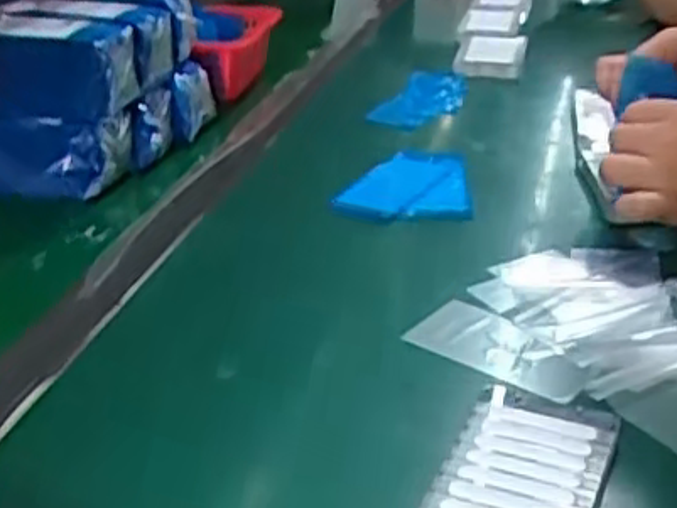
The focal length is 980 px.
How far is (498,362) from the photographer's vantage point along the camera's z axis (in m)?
0.52

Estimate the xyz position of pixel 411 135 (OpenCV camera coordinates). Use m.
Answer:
(0.060, -0.097, 0.810)

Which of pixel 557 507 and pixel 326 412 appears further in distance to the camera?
pixel 326 412

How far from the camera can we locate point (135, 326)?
0.55 meters

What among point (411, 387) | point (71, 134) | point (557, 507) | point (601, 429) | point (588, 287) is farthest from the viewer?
point (71, 134)

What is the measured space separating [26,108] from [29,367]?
278 millimetres

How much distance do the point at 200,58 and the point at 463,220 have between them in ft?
0.98

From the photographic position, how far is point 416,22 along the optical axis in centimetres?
124.6

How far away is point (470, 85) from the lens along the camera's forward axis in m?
0.92

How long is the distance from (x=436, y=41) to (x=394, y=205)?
0.60m

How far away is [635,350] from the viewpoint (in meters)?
0.53

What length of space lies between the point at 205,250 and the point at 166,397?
0.18 metres

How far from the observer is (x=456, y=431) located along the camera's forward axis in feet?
1.51

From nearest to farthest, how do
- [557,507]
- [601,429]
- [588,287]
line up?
[557,507] < [601,429] < [588,287]

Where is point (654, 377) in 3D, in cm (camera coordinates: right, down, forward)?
(16.4, 6.4, 50.7)

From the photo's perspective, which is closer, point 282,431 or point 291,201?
point 282,431

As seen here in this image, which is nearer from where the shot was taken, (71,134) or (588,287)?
(588,287)

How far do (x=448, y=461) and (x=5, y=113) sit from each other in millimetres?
459

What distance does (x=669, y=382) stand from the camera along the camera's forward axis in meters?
0.51

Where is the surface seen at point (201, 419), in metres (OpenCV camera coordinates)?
(-0.068, 0.083, 0.491)

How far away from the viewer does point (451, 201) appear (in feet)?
2.31

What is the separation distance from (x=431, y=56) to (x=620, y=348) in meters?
0.77

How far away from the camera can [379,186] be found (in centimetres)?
71.7
